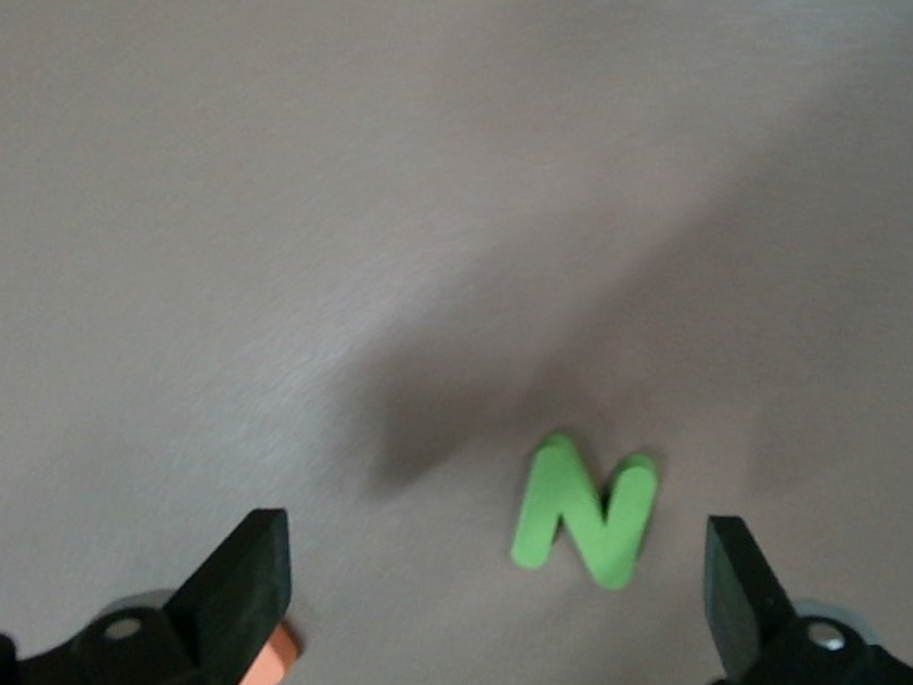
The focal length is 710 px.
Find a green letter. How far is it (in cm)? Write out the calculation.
Pixel: (559, 494)
Edges: (524, 496), (644, 527)
Size in pixels = sqrt((644 - 524)**2 + (527 - 496)**2) = 124 px
Physical size ~ 3.0 cm
Depth = focal length * physical size / size in pixels = 710 * 3.0 / 124 = 17.2 cm
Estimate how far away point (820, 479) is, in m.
0.172
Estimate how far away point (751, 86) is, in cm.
16.2
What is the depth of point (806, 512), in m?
0.173
